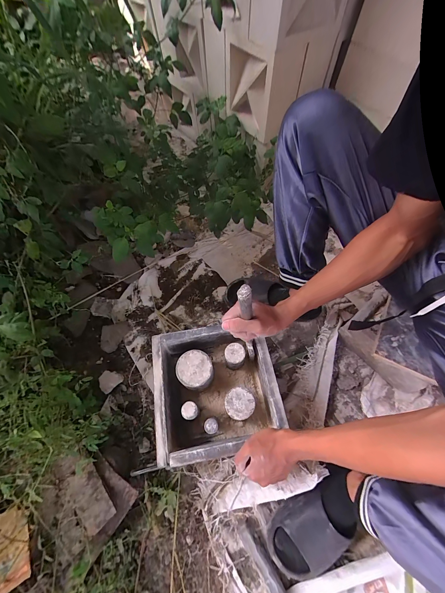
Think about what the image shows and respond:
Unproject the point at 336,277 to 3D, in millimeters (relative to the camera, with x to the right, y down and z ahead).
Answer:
(186, -31, 388)

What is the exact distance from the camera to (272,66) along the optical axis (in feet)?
1.86

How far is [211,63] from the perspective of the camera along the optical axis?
0.78 metres

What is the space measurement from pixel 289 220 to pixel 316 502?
0.53 metres

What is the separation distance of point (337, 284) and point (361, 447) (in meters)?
0.23

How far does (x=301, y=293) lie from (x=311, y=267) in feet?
0.47

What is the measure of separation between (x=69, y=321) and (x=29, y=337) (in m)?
0.25

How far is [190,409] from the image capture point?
0.46m

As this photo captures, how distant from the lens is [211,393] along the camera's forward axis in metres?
0.54

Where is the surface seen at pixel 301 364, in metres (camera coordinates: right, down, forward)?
(0.204, 0.176, 0.612)

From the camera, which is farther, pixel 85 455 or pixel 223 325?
pixel 85 455

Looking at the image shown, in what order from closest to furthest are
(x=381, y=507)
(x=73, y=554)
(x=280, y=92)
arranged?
(x=381, y=507)
(x=73, y=554)
(x=280, y=92)

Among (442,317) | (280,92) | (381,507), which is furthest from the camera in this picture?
(280,92)

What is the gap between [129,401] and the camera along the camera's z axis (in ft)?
1.90

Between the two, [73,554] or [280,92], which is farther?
[280,92]

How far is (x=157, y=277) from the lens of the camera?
731mm

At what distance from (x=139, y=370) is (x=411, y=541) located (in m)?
0.55

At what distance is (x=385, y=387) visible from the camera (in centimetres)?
59.5

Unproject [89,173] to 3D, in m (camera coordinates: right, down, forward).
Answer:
(-0.420, -0.386, 0.749)

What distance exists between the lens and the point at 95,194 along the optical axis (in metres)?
0.70

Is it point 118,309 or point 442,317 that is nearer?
point 442,317

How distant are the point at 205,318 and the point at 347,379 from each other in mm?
406

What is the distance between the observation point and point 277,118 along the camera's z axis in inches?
27.24
